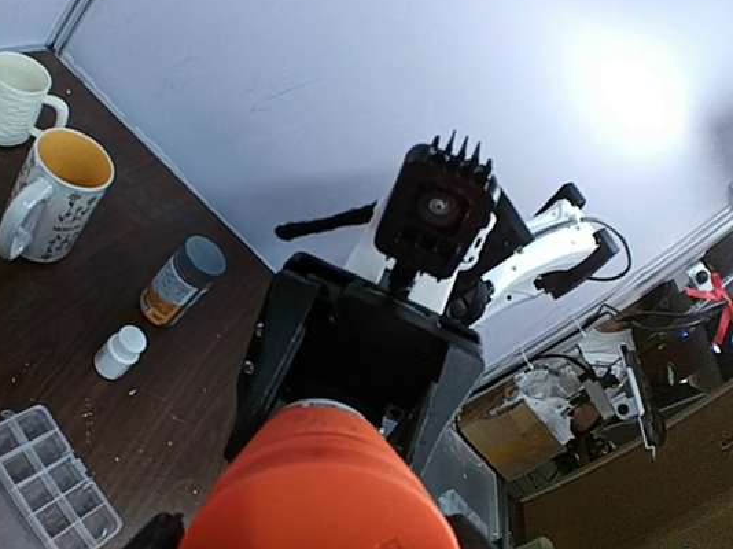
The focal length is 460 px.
Input: Suppose both were swapped for identical balls at the same spots. Which ball would appear larger, the orange bottle seen at (319, 526) or the cream mug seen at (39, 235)?
[A] the cream mug
[B] the orange bottle
Output: B
Input: If the photo is revealed on screen with a downward wipe, which of the cream mug or the white bottle seen at (126, 345) shows up first?
[A] the white bottle
[B] the cream mug
Output: B
Input: Which side edge of the image, right or left, would the cream mug reach first if pushed sideways along the shortest route out?
[A] left
[B] right
Output: A
Input: If the robot must leave behind whichever item appears nearer the top of the photo, which of the cream mug or the orange bottle seen at (319, 526) does it take?
[A] the orange bottle
[B] the cream mug
Output: A
Input: If the picture were rotated 90 degrees clockwise, would the orange bottle seen at (319, 526) appear above or below the cream mug?
[A] below
[B] above
Output: A
Input: Suppose wrapping paper unrolled sideways across the frame reached the orange bottle seen at (319, 526) first and the white bottle seen at (126, 345) second. Which edge, right or left, did it start at?
[A] left
[B] right
Output: B
